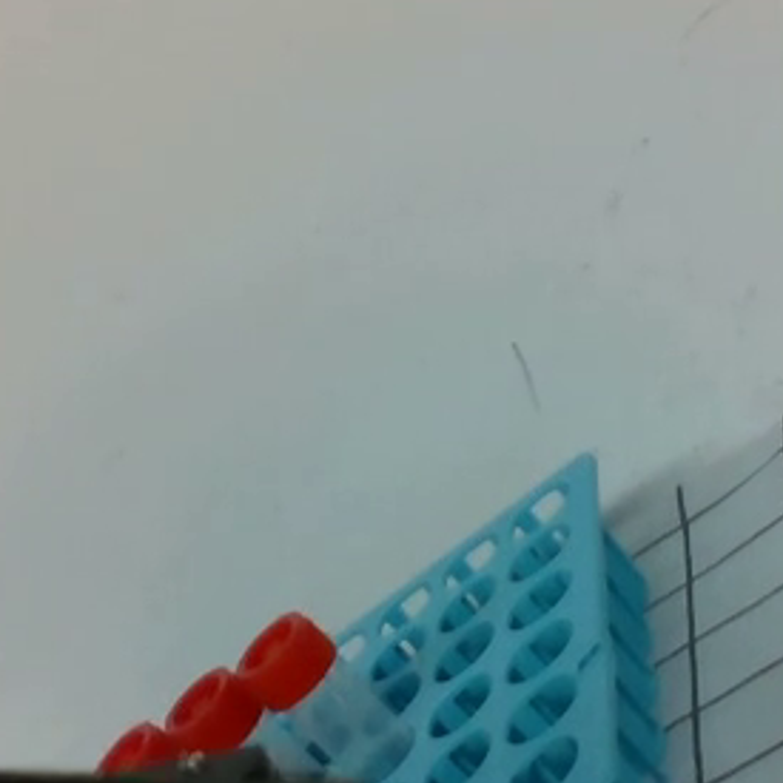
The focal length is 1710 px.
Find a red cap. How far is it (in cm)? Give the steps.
Position in the image: (286, 659)
Edge pixels: (255, 692), (317, 630)
Apparent size = √((317 − 255)² + (692 − 630)²) = 88 px
Real size ≈ 2.5 cm
Depth = focal length × real size ÷ apparent size = 1710 × 2.5 ÷ 88 = 48.6 cm
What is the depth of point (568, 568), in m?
0.511
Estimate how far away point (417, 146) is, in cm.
54.4
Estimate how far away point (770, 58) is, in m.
0.522
